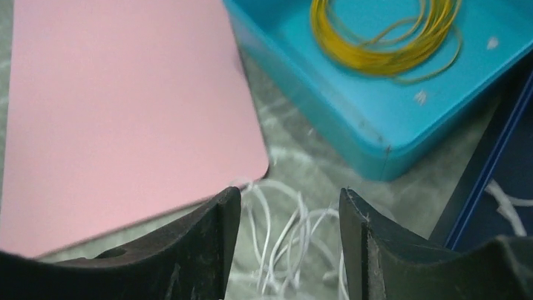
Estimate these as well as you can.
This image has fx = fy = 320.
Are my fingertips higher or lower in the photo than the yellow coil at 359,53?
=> Lower.
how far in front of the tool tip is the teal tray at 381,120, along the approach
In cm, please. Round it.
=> 9
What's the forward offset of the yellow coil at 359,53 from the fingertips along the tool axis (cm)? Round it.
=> 14
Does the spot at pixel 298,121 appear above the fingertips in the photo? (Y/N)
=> Y.
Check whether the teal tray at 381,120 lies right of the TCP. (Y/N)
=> Y.
